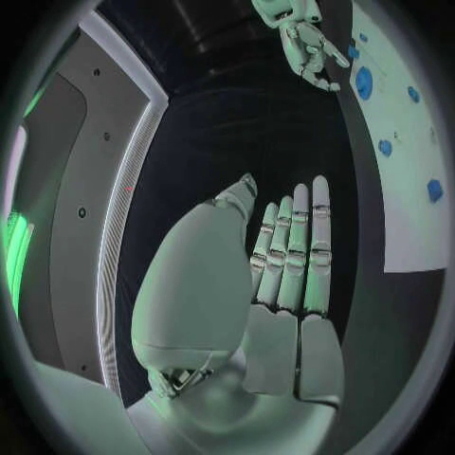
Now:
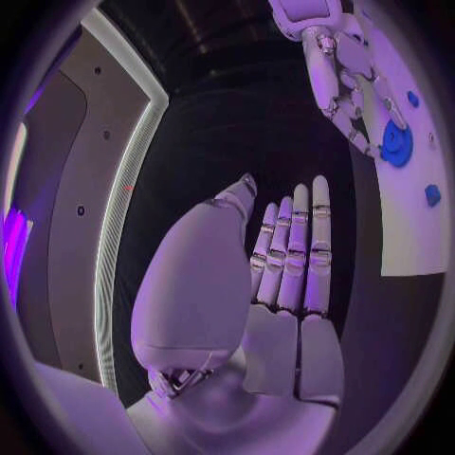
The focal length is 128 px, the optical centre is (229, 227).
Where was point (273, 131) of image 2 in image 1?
[273, 130]
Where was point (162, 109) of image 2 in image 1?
[162, 109]
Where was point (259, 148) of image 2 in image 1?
[259, 148]
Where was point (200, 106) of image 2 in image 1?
[200, 106]
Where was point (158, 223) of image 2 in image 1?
[159, 223]
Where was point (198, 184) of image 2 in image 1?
[199, 184]
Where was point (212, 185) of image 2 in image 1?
[213, 185]
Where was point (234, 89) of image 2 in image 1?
[234, 88]
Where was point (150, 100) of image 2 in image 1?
[149, 100]
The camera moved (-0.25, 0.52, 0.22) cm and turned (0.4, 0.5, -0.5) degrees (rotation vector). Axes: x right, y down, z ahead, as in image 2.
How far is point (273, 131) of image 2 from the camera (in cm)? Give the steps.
In image 1: (273, 130)
Lens distortion: too large to triangulate
Estimated depth ≈ 65.3 cm
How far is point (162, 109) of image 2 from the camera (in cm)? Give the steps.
In image 1: (162, 109)
Lens distortion: too large to triangulate
Estimated depth ≈ 111.1 cm
